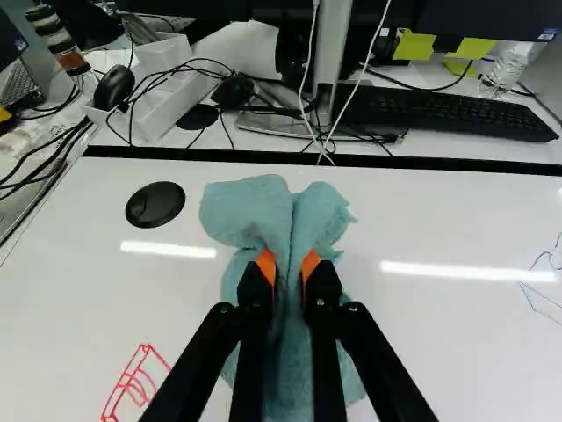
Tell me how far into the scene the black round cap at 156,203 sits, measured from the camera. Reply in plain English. The camera is 31.3 cm from the black round cap at 156,203.
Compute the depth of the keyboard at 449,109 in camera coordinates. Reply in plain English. Looks like 40.6 cm.
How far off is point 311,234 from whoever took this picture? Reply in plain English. 15.4 cm from the camera.
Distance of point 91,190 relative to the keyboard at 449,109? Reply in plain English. Straight line: 65.6 cm.
